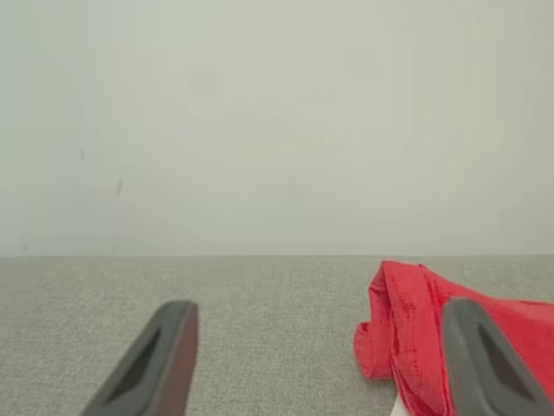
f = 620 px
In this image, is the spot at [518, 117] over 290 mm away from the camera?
yes

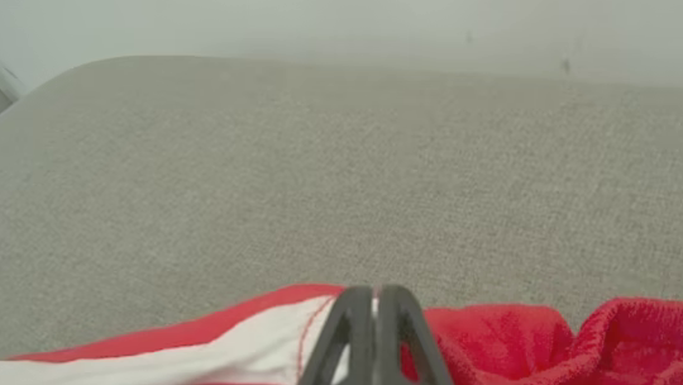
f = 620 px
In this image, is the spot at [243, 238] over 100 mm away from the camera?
yes

